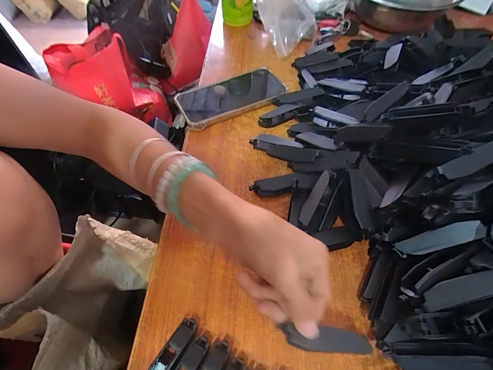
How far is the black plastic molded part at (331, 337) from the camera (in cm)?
21.0
